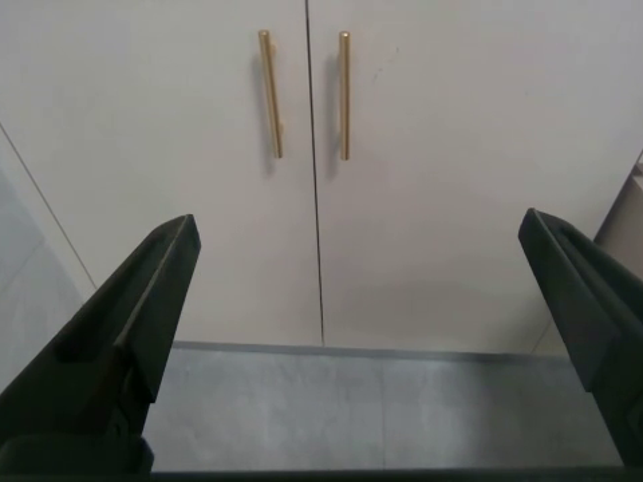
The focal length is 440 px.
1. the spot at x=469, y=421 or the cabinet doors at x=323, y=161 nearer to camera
the cabinet doors at x=323, y=161
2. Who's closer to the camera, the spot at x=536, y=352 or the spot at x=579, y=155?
the spot at x=579, y=155
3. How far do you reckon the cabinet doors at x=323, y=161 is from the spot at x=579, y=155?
roughly 316 millimetres
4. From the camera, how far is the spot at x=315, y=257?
roughly 661 millimetres
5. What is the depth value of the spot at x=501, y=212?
roughly 587 millimetres
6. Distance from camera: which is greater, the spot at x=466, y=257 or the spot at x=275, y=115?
the spot at x=466, y=257
